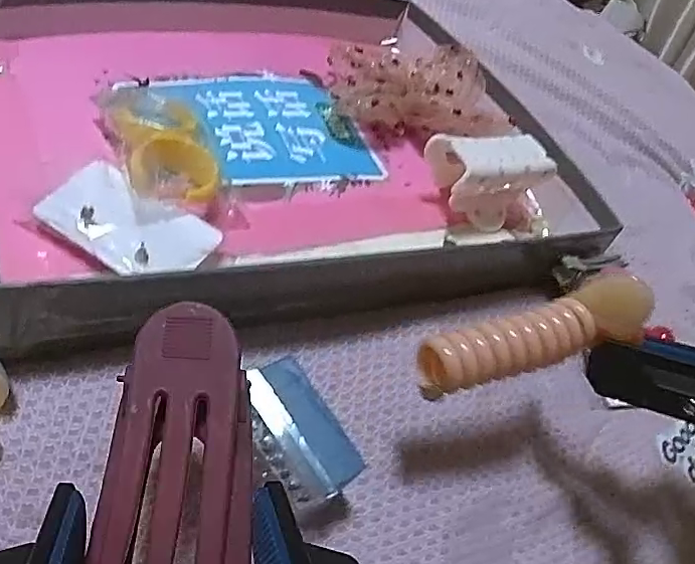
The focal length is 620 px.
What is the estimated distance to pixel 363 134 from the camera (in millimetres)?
326

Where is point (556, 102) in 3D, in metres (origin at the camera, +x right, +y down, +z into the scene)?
(0.176, -0.145, 0.471)

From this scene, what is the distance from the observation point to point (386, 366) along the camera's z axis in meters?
0.229

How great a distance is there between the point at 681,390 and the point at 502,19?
490 millimetres

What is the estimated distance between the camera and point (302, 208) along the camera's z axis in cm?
27.0

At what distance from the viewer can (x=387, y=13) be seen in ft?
1.351

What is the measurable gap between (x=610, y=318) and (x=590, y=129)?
1.077ft

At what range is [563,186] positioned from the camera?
333 mm

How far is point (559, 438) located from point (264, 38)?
284 mm

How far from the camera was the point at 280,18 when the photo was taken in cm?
37.5

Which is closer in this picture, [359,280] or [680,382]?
[680,382]

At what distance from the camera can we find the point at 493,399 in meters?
0.240

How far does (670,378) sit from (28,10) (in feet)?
1.126

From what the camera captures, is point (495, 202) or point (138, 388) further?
point (495, 202)

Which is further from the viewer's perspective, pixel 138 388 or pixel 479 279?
pixel 479 279

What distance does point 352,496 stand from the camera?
0.190 metres

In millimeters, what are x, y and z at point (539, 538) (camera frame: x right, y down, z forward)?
(76, 89, 207)
